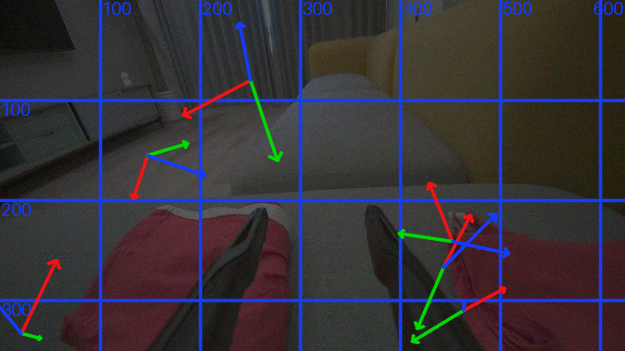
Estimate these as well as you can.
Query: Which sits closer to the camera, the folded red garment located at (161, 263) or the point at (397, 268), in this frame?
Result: the point at (397, 268)
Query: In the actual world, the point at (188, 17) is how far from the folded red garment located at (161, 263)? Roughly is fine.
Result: 13 feet
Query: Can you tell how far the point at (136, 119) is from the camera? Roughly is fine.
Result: 8 feet
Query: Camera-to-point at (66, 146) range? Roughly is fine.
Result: 6 feet
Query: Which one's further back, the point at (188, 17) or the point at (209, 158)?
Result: the point at (188, 17)
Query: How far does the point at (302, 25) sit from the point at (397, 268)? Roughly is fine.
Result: 12 feet
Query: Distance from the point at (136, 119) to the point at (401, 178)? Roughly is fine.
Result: 9 feet
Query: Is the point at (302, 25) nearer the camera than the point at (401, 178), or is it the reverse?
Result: the point at (401, 178)
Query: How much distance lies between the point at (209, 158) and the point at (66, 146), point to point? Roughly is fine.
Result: 4 feet
